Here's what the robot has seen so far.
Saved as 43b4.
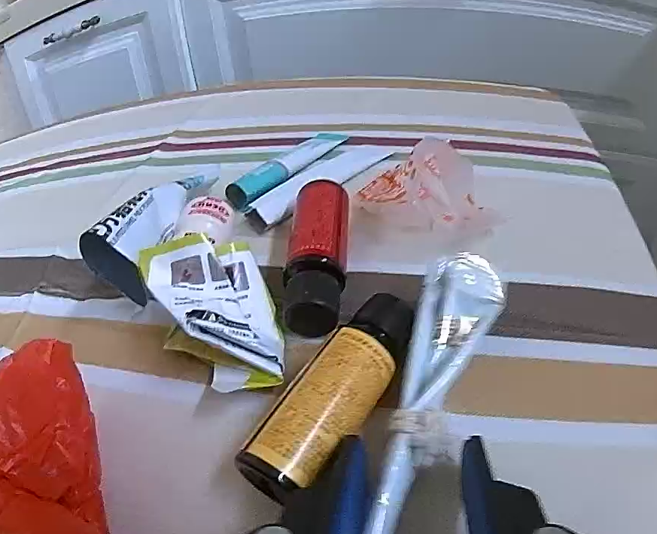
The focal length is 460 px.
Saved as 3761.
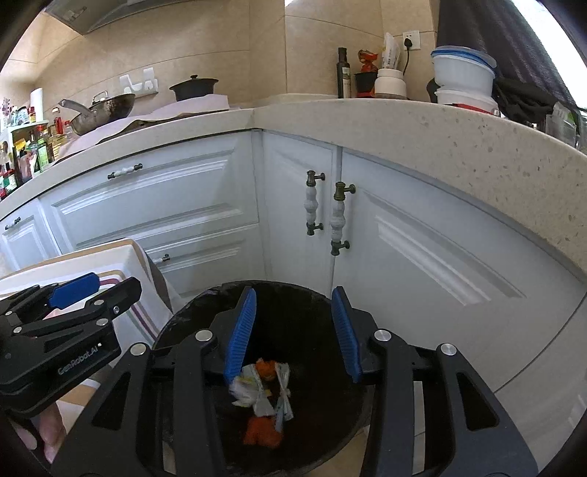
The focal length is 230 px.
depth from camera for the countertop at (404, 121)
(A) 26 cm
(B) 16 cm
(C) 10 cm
(B) 16 cm
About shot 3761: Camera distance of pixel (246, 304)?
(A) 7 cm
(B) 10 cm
(B) 10 cm
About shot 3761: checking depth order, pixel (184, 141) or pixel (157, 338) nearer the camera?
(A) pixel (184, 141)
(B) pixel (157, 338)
(B) pixel (157, 338)
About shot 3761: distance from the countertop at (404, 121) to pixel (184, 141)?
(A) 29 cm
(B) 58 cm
(B) 58 cm
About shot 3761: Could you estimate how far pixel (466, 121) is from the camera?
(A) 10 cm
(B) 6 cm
(A) 10 cm
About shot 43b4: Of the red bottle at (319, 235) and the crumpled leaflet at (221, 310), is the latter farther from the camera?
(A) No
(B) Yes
(A) No
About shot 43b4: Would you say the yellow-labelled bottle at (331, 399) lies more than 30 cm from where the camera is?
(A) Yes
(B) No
(B) No
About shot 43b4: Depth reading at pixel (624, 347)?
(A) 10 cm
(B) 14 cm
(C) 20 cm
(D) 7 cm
(B) 14 cm
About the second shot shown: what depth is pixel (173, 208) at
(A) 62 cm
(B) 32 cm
(A) 62 cm
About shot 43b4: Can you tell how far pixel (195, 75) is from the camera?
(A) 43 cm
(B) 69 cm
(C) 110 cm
(B) 69 cm
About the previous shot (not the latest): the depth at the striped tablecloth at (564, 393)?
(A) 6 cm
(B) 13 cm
(B) 13 cm
